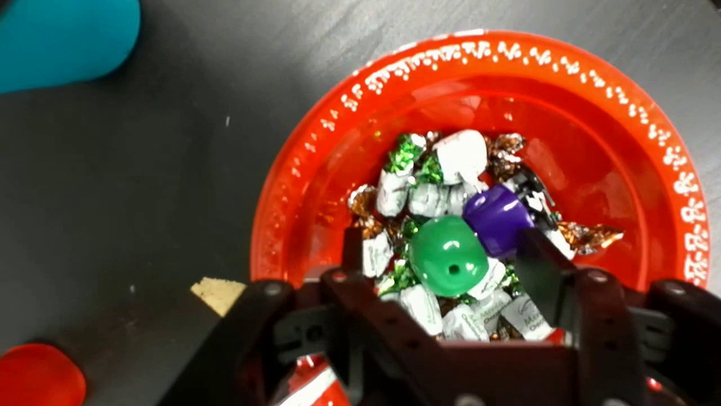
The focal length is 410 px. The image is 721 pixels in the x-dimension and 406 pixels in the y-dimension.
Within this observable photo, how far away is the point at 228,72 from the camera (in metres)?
0.194

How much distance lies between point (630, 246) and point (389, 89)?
12.1cm

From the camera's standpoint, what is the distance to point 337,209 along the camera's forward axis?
7.03 inches

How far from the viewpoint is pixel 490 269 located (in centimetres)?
18.7

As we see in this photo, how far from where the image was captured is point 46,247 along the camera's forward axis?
0.690 ft

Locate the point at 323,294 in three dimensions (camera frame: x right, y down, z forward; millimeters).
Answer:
(-12, 26, 120)

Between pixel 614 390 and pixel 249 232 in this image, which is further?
pixel 249 232

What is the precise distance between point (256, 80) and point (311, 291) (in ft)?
0.381

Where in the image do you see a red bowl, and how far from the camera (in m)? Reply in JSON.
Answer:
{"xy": [602, 101], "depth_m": 0.150}

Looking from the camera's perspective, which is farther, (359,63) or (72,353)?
(72,353)

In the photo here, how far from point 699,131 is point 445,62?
0.143m

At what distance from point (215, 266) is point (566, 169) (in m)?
0.174

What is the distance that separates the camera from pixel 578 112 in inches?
6.34

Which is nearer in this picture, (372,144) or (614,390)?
(614,390)

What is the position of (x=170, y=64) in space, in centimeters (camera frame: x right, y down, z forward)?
(-9.1, -6.6, 19.4)

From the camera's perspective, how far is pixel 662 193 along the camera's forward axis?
0.156m

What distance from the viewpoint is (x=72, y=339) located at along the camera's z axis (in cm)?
21.8

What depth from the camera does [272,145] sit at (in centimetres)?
20.0
